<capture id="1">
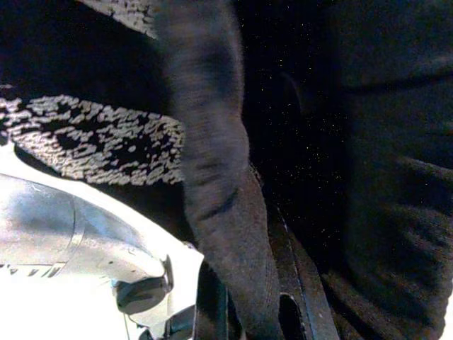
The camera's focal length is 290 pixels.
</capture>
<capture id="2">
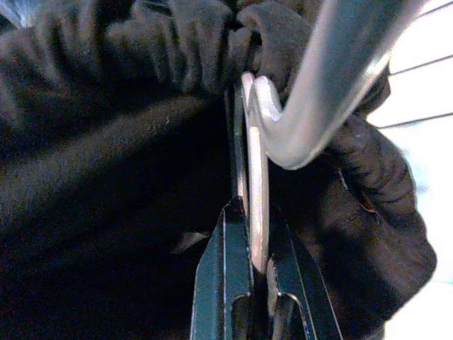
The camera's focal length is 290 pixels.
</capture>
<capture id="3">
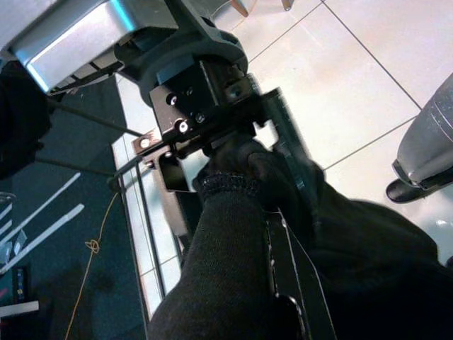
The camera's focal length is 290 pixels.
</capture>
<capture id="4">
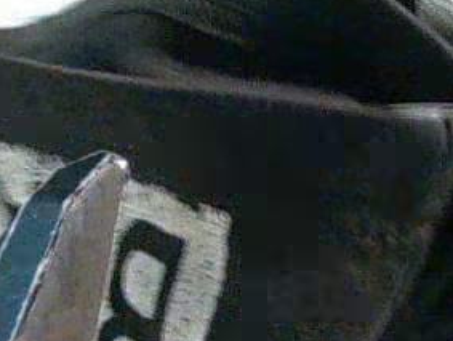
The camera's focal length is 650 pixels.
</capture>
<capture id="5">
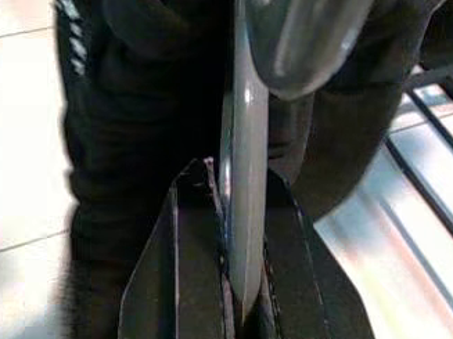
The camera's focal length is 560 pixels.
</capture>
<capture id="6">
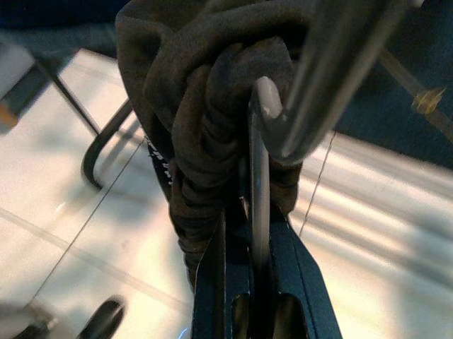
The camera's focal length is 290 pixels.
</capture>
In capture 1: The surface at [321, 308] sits 0.067 m from the camera.
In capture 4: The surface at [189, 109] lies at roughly 0.115 m from the camera.
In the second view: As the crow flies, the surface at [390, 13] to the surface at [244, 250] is 0.059 m.
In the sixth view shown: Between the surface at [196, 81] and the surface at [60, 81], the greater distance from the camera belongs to the surface at [60, 81].
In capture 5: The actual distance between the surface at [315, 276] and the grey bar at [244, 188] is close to 0.015 m.
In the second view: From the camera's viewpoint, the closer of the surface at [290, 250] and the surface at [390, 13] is the surface at [390, 13].
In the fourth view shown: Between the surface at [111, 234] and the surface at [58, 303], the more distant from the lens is the surface at [111, 234].
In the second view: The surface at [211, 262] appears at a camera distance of 0.073 m.
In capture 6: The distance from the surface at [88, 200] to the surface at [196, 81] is 0.826 m.
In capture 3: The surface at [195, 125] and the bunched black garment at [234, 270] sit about 0.095 m from each other.
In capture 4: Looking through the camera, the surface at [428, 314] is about 0.106 m away.
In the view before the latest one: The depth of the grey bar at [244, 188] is 0.072 m.
